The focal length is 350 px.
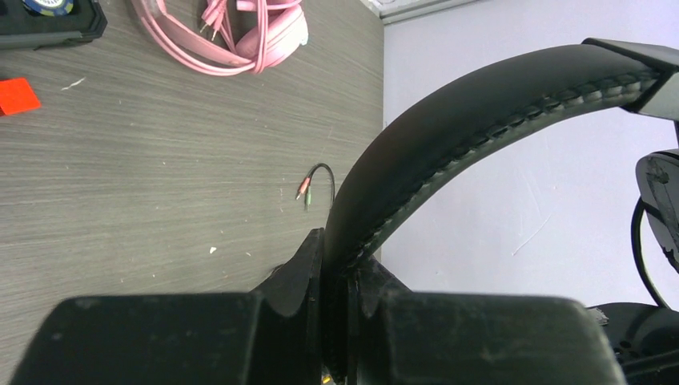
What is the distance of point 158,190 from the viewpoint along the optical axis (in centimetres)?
40.2

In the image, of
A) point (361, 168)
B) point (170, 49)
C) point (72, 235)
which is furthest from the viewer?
point (170, 49)

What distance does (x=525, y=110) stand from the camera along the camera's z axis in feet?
0.237

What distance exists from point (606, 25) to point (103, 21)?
0.836m

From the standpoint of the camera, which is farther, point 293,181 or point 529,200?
point 529,200

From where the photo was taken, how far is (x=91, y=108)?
1.122 ft

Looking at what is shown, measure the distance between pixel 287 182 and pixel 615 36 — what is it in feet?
2.255

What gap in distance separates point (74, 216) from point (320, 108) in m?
0.442

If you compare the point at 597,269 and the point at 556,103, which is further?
the point at 597,269

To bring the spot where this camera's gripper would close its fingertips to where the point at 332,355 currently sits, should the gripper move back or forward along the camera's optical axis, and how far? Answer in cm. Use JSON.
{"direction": "back", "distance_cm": 5.4}

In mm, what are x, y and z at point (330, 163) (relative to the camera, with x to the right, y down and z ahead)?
(-18, -63, 698)

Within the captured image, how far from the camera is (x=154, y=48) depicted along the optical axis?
1.296 ft

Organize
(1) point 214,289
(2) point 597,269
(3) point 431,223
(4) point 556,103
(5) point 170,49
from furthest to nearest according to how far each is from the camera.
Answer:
1. (3) point 431,223
2. (2) point 597,269
3. (1) point 214,289
4. (5) point 170,49
5. (4) point 556,103

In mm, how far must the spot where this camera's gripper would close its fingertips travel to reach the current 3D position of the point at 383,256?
801

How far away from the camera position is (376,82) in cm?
86.4

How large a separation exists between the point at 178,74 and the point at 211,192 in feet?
0.502

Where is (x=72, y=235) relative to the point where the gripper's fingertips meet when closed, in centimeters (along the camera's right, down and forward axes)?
(-25.5, 2.1, 18.1)

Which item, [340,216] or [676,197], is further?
[676,197]

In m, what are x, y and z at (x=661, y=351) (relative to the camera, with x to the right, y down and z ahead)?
(0.138, 0.067, 0.147)

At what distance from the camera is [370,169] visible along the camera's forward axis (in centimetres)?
8.8

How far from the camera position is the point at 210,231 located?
463mm

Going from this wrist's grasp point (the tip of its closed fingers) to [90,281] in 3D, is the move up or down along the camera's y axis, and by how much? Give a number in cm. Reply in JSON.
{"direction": "down", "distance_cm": 6.9}

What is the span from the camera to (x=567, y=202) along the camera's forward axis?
2.315ft

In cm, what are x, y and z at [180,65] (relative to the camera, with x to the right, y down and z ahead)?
(-19.5, -15.8, 42.2)

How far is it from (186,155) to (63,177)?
132 millimetres

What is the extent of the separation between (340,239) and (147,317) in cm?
5.9

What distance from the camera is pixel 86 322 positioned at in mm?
33
